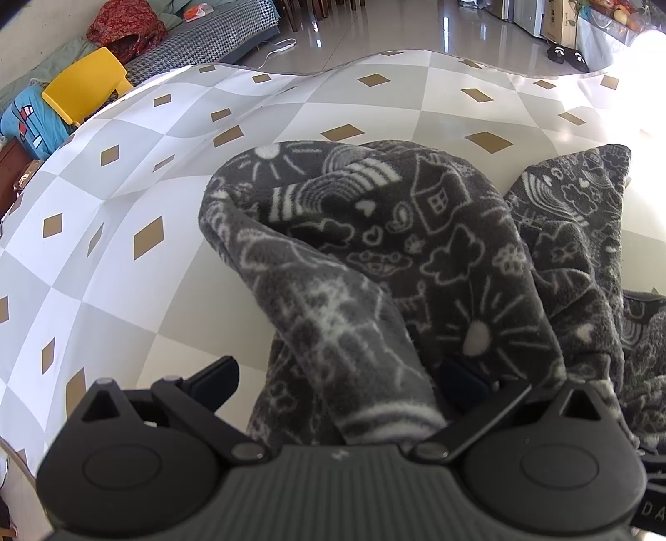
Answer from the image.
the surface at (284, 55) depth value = 1322 millimeters.
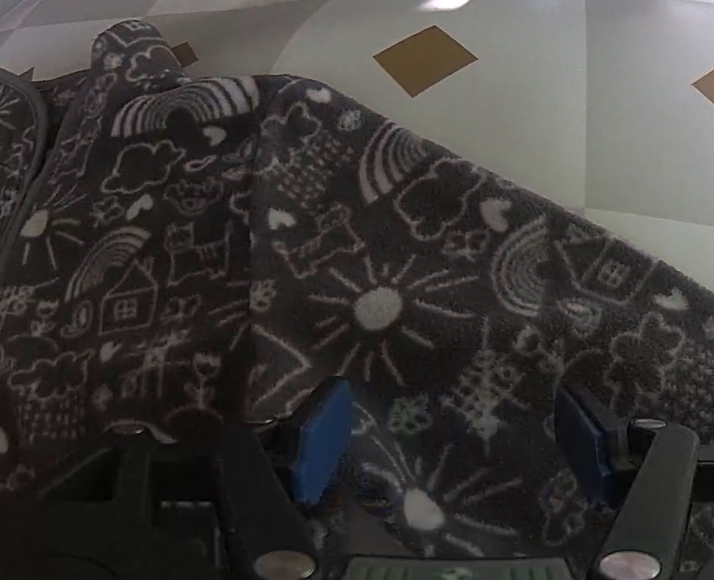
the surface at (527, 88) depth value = 271 millimeters.
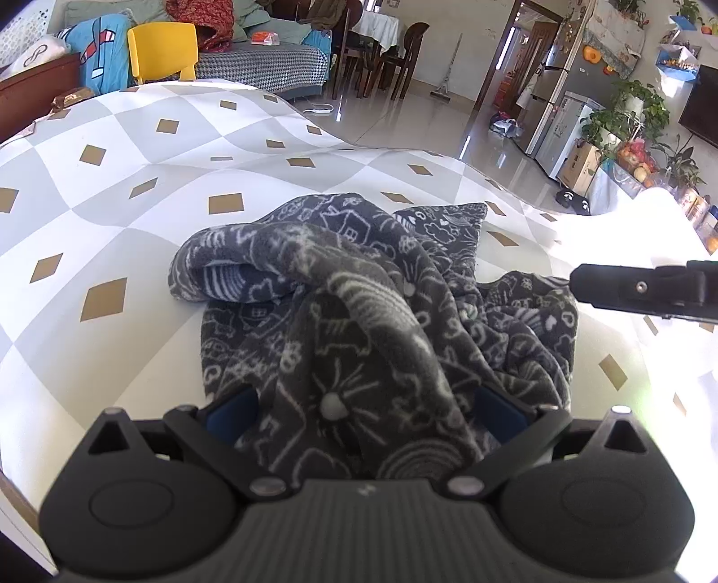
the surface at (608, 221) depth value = 723 millimeters.
